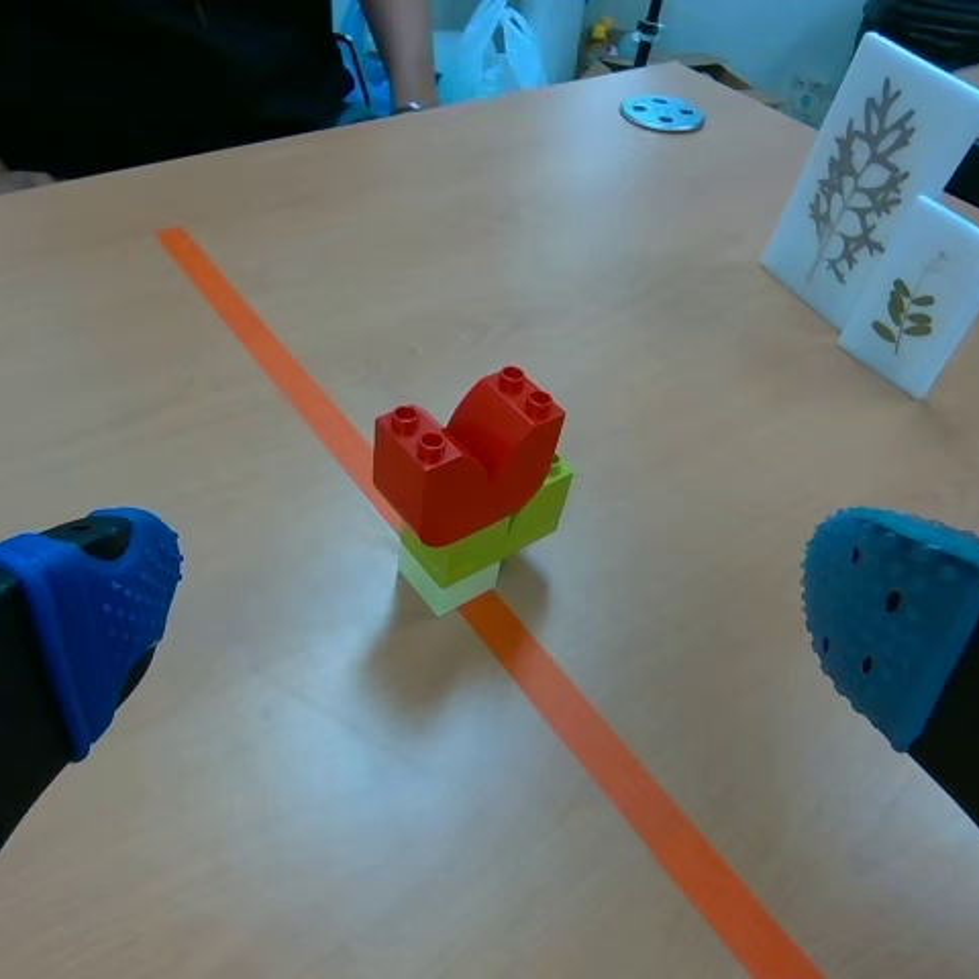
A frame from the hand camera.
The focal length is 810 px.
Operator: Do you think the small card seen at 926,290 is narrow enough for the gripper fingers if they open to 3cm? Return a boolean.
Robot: false
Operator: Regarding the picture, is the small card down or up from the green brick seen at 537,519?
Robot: up
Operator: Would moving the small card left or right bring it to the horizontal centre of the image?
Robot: left
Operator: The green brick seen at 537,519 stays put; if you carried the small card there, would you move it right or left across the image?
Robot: left
